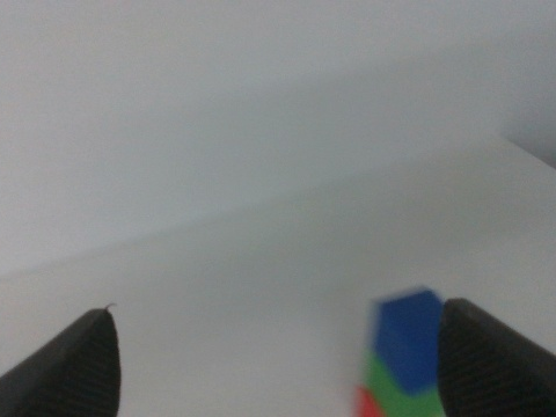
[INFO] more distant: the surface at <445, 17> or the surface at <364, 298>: the surface at <445, 17>
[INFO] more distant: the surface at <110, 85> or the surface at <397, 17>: the surface at <397, 17>
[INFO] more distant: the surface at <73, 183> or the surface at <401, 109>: the surface at <401, 109>
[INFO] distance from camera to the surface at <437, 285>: 63 cm
